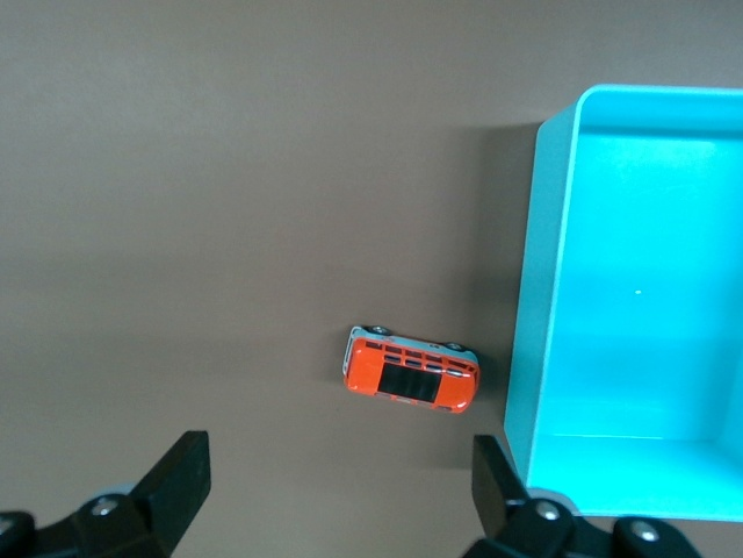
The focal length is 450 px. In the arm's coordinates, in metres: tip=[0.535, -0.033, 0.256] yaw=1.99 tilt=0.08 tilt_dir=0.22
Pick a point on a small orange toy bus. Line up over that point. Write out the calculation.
Small orange toy bus: at (412, 372)
Where the gripper would land: (364, 290)
Offset right in the image ≈ 0.041 m
Offset up in the image ≈ -0.059 m
Image right, in the arm's axes = (cos(yaw), sin(yaw)) = (cos(1.99), sin(1.99)) = (-0.407, 0.913)
Image up, in the arm's axes = (-sin(yaw), cos(yaw)) = (-0.913, -0.407)
Move = offset right · image right + offset up · image up = 0.041 · (-0.407, 0.913) + (-0.059) · (-0.913, -0.407) = (0.037, 0.061) m
New position = tip + move = (0.535, -0.033) + (0.037, 0.061) = (0.572, 0.028) m
Distance to move = √(0.037² + 0.061²) = 0.071 m
Lined up to begin with (within 0.02 m)? 0.071 ≥ 0.02, so no
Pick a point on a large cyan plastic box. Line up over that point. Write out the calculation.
Large cyan plastic box: at (529, 348)
Where the gripper would land: (364, 290)
Offset right in the image ≈ 0.138 m
Offset up in the image ≈ -0.037 m
Image right, in the arm's axes = (cos(yaw), sin(yaw)) = (cos(1.99), sin(1.99)) = (-0.407, 0.913)
Image up, in the arm's axes = (-sin(yaw), cos(yaw)) = (-0.913, -0.407)
Move = offset right · image right + offset up · image up = 0.138 · (-0.407, 0.913) + (-0.037) · (-0.913, -0.407) = (-0.022, 0.141) m
New position = tip + move = (0.535, -0.033) + (-0.022, 0.141) = (0.513, 0.108) m
Distance to move = √((-0.022)² + 0.141²) = 0.143 m
Lined up to begin with (within 0.02 m)? 0.143 ≥ 0.02, so no
